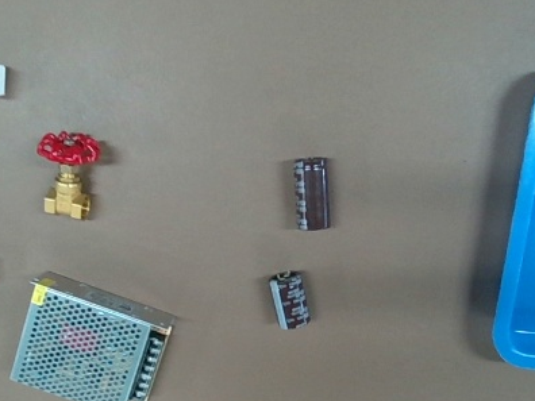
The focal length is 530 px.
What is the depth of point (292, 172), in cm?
47.1
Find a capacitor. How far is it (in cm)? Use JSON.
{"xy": [288, 290], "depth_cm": 46.5}
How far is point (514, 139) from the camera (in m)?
0.458
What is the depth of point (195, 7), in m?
0.444
